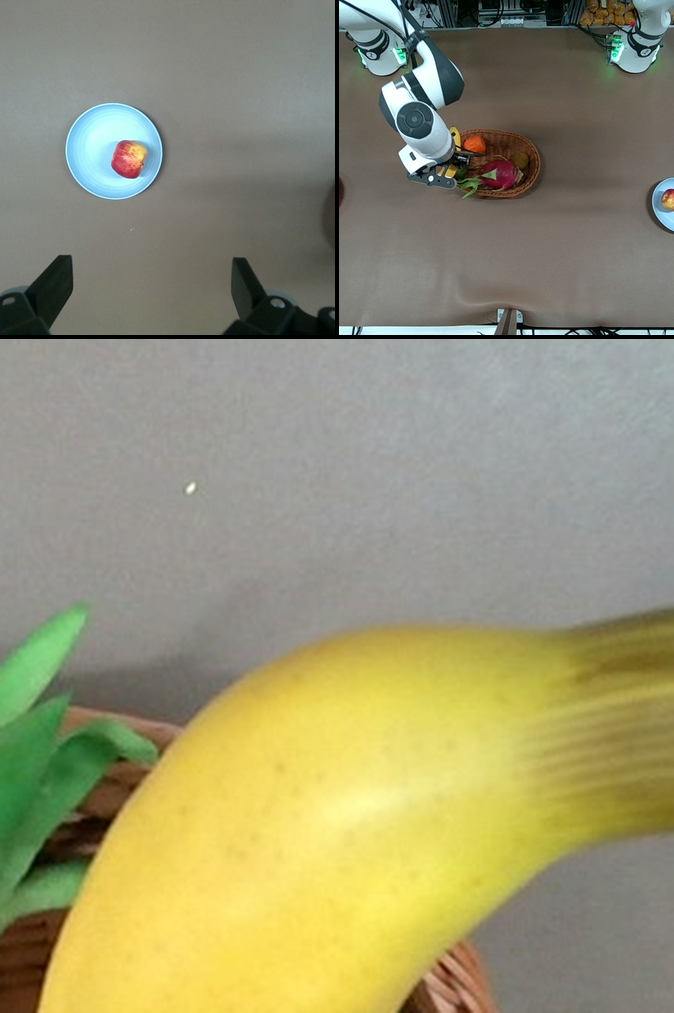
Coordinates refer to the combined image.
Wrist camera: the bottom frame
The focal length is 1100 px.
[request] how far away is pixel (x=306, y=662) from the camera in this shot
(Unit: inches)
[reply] It's 5 inches away.
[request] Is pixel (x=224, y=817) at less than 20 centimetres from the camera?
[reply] Yes
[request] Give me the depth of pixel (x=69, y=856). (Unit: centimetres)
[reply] About 25 centimetres.
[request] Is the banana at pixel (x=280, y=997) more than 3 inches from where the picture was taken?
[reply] Yes
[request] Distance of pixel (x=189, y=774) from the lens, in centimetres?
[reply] It's roughly 12 centimetres from the lens.
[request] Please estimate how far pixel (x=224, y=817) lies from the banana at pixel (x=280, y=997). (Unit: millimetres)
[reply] ~20 millimetres
